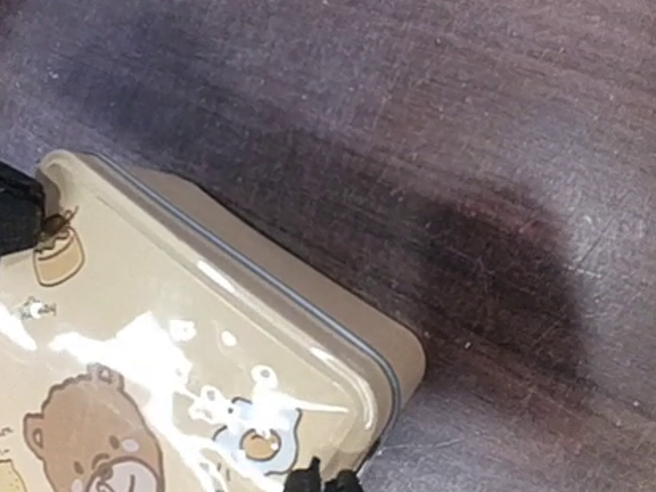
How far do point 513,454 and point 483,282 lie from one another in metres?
0.050

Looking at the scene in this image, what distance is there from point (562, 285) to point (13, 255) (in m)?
0.153

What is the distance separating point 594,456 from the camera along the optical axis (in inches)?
5.11

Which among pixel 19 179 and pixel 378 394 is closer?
pixel 378 394

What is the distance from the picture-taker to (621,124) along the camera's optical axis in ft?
0.422

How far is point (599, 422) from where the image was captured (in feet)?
0.425

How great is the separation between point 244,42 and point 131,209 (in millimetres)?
80

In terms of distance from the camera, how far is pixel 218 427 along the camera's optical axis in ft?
0.371

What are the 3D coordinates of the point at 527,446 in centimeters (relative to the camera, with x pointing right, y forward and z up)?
(5.5, 13.7, -5.6)

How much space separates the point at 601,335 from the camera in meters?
0.130

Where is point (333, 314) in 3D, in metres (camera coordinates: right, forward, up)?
(0.001, 0.123, -0.016)

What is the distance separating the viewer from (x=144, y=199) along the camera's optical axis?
12.7cm

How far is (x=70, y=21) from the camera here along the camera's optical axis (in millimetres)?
204

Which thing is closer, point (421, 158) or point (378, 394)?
point (378, 394)

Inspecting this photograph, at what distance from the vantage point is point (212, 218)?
0.144 meters

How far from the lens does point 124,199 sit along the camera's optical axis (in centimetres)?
12.2

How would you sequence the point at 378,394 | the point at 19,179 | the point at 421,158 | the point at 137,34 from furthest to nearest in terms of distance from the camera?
the point at 137,34 > the point at 421,158 > the point at 19,179 > the point at 378,394

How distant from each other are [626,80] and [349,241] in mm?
92

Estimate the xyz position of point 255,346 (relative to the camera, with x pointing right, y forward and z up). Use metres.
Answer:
(-0.015, 0.110, -0.021)

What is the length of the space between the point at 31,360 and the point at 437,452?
0.118 metres

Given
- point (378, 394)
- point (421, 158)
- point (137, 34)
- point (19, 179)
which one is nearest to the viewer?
point (378, 394)

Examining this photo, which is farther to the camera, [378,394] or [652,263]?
[652,263]

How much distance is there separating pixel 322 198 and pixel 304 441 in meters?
0.077
